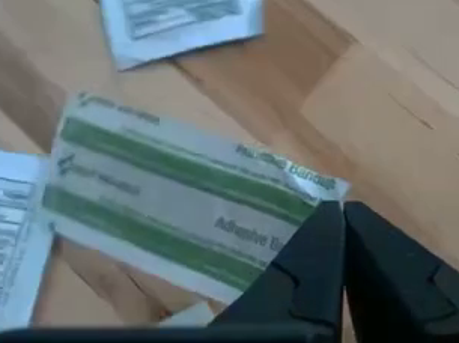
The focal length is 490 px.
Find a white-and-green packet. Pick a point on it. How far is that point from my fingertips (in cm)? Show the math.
Where the fingertips would meet: pixel (348, 220), depth ≈ 10.9 cm
White-and-green packet: pixel (173, 197), depth ≈ 14.2 cm
Forward = object depth - fingertip depth = 14.2 - 10.9 = 3.3 cm
Right of the fingertips ≈ -4.7 cm
Down from the fingertips ≈ -0.1 cm
Total distance = sqrt(forward^2 + right^2 + down^2) = sqrt(3.3^2 + (-4.7)^2 + (-0.1)^2) = 5.7 cm
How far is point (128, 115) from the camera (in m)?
0.147
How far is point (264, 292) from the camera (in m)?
0.066
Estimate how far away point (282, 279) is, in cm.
7.0
